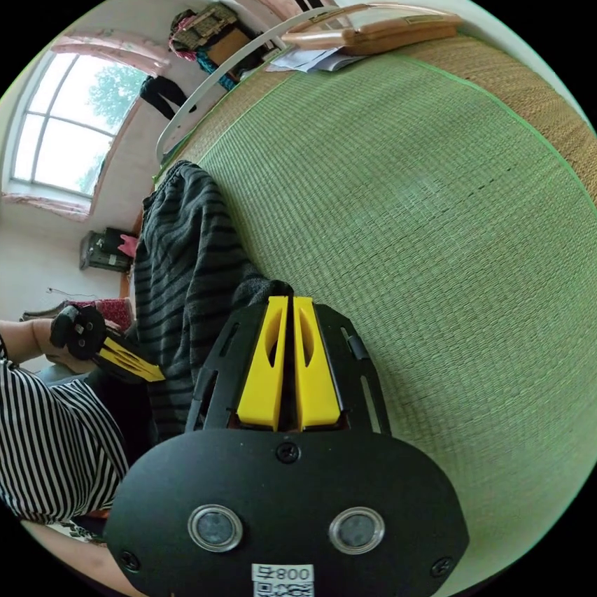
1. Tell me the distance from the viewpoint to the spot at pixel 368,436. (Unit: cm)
Somewhere near 4.8 centimetres.
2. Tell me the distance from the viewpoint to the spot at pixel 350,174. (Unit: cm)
Somewhere near 16.9 centimetres.
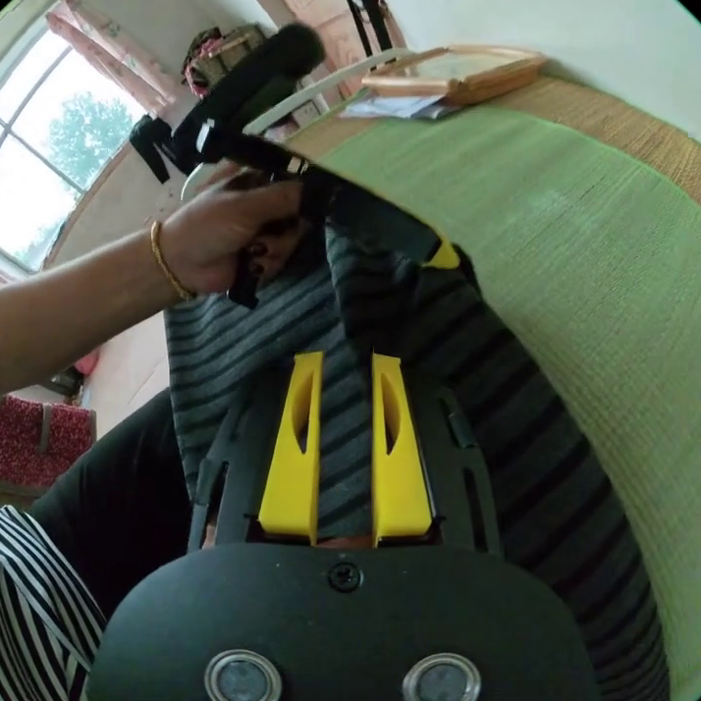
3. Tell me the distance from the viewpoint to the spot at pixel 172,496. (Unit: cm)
Somewhere near 25.4 centimetres.
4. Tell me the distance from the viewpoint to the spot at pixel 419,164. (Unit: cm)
Somewhere near 34.1 centimetres.
